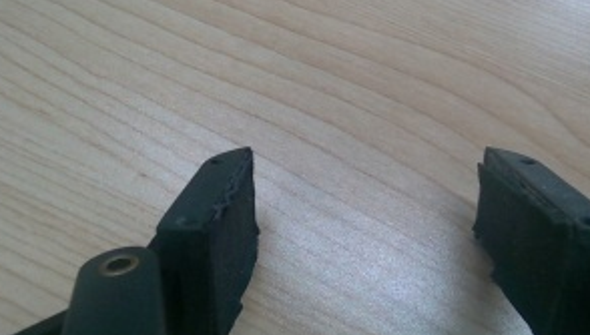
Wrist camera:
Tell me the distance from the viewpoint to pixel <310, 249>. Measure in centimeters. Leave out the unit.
11.0
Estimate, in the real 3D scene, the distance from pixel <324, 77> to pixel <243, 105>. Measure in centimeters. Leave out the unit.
2.6
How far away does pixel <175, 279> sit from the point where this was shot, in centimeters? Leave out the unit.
6.9
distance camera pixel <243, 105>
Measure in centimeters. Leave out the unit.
13.3
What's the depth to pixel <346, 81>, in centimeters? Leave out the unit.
13.4
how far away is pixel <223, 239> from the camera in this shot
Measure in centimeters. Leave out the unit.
7.4
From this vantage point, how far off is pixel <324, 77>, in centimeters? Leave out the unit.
13.5
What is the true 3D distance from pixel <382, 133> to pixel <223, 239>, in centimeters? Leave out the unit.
6.6
